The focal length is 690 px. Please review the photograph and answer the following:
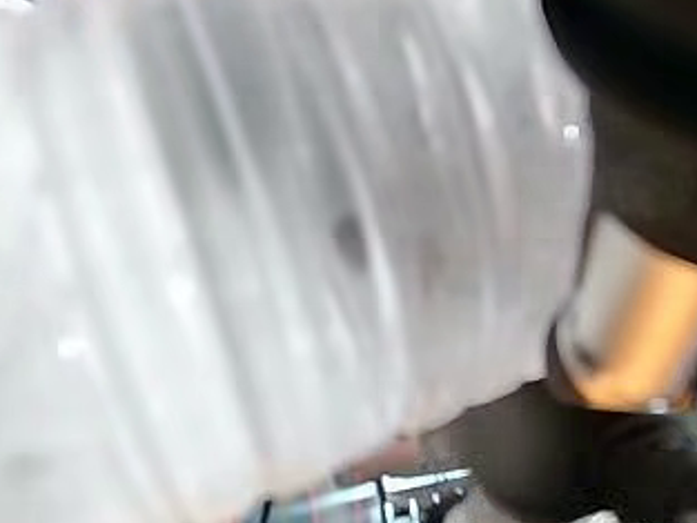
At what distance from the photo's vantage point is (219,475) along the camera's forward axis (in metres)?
0.105

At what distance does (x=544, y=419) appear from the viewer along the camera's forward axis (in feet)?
0.556

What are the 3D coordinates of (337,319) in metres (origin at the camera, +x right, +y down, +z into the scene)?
(-0.001, 0.008, 0.098)

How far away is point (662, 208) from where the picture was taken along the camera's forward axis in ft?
0.234

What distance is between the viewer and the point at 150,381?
94 mm

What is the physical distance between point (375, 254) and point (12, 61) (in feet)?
0.179

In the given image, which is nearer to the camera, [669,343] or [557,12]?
[557,12]

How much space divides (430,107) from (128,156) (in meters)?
0.041

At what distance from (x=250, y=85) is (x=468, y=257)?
0.039 m

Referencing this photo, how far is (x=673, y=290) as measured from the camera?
0.273ft

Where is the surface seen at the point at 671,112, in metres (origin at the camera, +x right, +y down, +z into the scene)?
(0.028, -0.013, 0.059)

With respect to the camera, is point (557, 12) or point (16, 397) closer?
point (557, 12)

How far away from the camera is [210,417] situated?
0.321 feet

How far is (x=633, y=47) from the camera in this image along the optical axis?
0.059 metres

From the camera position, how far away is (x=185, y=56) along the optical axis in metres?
0.095

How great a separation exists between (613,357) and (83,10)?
90 millimetres

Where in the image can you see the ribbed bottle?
[223,270]
